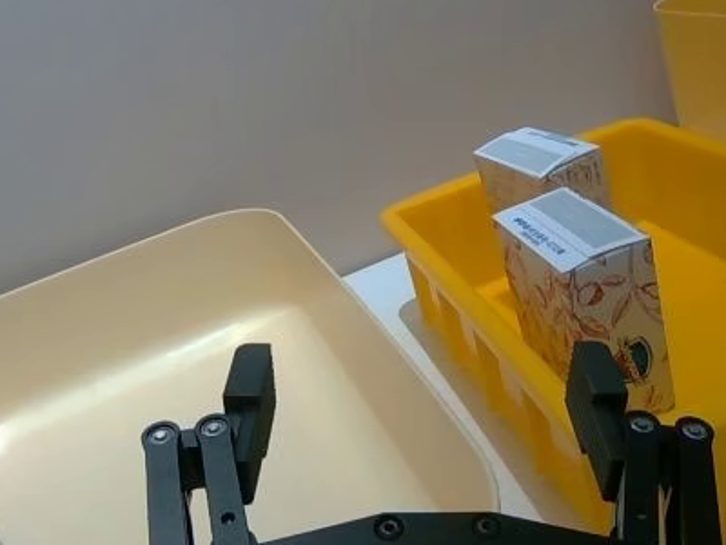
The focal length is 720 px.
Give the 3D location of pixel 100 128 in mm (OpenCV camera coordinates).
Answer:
(-158, -87, 434)

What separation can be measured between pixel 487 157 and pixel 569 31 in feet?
0.69

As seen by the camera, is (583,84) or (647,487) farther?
(583,84)

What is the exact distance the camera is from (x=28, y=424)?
0.45 metres

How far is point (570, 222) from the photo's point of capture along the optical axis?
0.881ft

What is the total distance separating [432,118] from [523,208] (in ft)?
0.73

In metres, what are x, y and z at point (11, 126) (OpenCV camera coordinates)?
(-0.204, -0.085, 0.418)

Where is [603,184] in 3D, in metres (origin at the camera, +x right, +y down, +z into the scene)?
(0.114, -0.042, 0.332)

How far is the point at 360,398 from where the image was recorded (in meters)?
0.37

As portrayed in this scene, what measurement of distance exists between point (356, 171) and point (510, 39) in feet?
0.48

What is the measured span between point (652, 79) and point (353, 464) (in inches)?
15.50

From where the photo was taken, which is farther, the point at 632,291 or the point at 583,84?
the point at 583,84

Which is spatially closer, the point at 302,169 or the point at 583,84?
the point at 302,169

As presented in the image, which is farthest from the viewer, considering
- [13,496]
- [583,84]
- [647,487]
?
[583,84]

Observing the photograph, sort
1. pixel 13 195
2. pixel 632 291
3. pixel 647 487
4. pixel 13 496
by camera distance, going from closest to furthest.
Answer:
pixel 647 487 < pixel 632 291 < pixel 13 496 < pixel 13 195

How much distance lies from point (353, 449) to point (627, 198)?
0.782 ft

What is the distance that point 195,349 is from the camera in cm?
47.0

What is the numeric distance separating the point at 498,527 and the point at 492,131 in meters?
0.42

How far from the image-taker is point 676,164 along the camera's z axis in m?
0.40

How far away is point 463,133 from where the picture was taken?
511mm

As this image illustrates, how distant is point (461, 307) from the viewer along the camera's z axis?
0.31 m

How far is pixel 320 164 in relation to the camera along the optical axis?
48.6 centimetres

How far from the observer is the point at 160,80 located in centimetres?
43.3
